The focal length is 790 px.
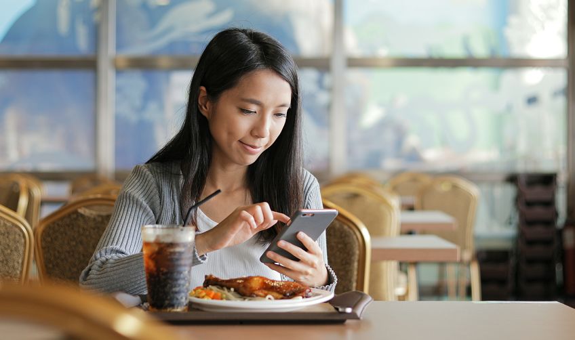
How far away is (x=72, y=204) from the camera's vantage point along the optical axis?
2035 millimetres

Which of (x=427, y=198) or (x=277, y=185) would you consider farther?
(x=427, y=198)

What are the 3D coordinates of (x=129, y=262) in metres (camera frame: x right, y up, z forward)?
(-0.29, -0.17, 1.44)

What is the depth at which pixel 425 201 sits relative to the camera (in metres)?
5.29

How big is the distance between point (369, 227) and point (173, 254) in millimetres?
1983

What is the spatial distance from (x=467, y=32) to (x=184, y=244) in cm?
598

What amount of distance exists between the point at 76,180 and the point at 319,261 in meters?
5.29

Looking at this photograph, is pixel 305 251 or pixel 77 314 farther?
pixel 305 251

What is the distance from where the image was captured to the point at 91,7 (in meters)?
6.77

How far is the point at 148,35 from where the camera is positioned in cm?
679

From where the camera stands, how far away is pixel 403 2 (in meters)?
6.75

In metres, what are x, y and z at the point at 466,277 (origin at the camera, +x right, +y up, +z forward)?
(1.42, -0.85, 6.25)

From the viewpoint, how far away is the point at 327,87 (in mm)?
6711

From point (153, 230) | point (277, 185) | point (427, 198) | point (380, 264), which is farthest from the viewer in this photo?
point (427, 198)

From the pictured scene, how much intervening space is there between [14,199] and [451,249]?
2636mm

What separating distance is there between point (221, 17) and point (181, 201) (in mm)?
5231

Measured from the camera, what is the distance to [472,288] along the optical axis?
5.04 m

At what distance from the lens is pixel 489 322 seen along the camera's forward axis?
46.7 inches

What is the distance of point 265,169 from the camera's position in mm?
1863

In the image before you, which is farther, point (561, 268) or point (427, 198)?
point (561, 268)

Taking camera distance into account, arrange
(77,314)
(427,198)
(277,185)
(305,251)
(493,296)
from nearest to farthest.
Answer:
(77,314) < (305,251) < (277,185) < (427,198) < (493,296)

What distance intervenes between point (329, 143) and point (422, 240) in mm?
3822

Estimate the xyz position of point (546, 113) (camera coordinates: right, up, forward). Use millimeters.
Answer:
(2193, 479, 6664)
